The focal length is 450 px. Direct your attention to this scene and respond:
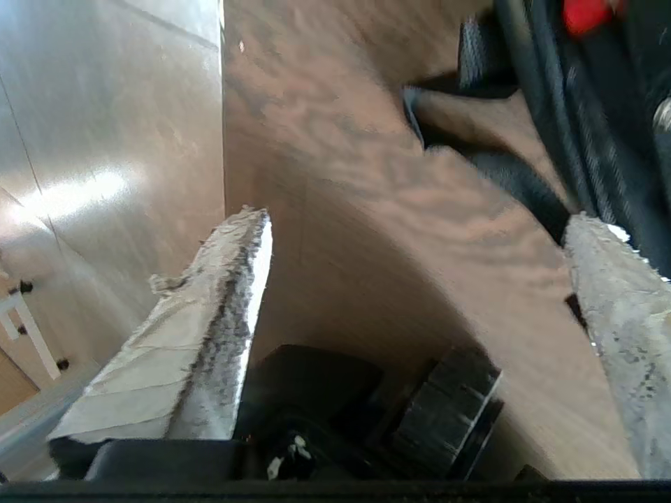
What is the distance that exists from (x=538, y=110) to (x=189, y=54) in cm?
45.2

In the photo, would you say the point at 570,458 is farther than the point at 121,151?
No

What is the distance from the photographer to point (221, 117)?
1.761 ft

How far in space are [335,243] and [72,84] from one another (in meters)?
0.52

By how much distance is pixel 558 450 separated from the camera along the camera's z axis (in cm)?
44.1

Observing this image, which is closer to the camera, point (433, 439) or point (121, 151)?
point (433, 439)

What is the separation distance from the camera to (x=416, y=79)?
0.36 meters

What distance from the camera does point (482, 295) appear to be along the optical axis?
412mm

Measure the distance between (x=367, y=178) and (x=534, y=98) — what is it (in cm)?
26.6

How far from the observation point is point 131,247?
887mm

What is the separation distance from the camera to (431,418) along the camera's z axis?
36.4 centimetres

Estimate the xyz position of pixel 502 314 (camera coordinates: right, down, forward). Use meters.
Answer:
(0.156, 0.059, 0.407)

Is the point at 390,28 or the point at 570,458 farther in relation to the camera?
the point at 570,458

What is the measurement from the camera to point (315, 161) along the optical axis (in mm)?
474

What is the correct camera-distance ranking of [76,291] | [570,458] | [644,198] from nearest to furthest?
1. [644,198]
2. [570,458]
3. [76,291]

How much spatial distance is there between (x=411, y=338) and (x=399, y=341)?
0.067 ft

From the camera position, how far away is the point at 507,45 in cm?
18.5

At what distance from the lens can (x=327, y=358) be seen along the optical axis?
52.3 cm

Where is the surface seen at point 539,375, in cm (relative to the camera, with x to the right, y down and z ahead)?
(19.5, 11.9, 41.2)

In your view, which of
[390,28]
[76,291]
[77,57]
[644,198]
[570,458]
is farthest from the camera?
[76,291]

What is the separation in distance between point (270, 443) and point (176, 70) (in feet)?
1.43

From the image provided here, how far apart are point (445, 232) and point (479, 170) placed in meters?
0.08

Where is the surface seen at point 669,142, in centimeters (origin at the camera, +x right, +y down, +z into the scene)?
(11.7, -3.8, 14.6)
